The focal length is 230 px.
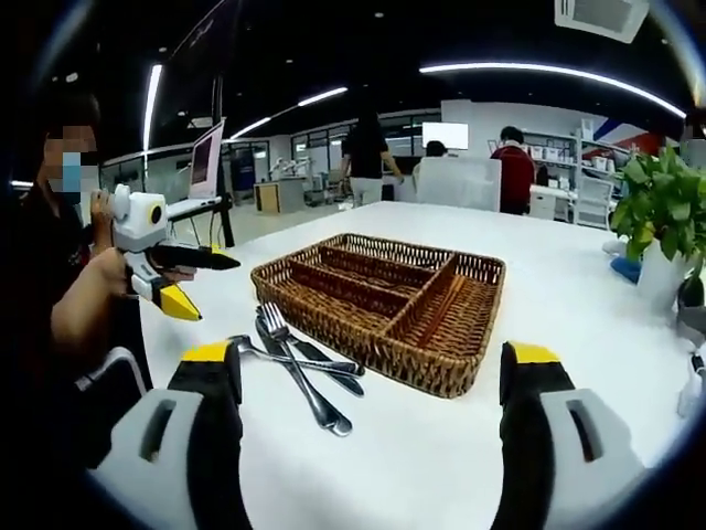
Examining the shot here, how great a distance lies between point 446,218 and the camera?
0.873 m

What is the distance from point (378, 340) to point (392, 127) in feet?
19.127

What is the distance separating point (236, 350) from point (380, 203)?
119.3 cm

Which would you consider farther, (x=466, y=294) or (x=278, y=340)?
(x=466, y=294)

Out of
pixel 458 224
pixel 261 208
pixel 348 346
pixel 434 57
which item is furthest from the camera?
pixel 261 208

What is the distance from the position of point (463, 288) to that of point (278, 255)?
16.92 inches

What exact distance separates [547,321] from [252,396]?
1.314 feet

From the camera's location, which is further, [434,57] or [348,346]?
[434,57]

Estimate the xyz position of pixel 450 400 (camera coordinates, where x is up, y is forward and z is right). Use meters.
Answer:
(-0.146, 0.178, 0.082)

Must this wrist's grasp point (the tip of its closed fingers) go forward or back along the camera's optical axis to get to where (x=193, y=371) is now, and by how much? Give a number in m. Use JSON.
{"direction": "back", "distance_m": 0.059}

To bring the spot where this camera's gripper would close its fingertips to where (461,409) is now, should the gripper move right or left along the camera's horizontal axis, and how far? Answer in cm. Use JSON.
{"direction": "right", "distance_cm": 7.9}

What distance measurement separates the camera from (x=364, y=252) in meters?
0.519

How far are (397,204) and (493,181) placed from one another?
1.709ft

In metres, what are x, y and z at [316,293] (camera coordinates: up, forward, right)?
(-0.075, 0.379, -0.081)

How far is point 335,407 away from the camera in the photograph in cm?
17.9

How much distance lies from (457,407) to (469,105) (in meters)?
5.370

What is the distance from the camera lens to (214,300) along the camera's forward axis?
359 millimetres

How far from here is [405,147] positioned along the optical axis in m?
5.084

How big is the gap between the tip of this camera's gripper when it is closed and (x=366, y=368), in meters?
0.129

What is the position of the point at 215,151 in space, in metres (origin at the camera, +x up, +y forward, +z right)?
(0.305, 0.586, -0.472)

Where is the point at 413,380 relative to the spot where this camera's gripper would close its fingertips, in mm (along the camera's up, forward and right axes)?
(-74, 71, 36)

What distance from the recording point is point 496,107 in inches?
142.22

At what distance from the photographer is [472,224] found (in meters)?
0.778

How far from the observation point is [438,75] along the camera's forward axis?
3.381 m

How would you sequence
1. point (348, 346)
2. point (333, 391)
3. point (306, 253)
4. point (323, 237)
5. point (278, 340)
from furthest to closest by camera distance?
point (323, 237) > point (306, 253) > point (278, 340) > point (348, 346) > point (333, 391)

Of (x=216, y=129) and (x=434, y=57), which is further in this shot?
(x=434, y=57)

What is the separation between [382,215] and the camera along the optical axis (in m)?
0.935
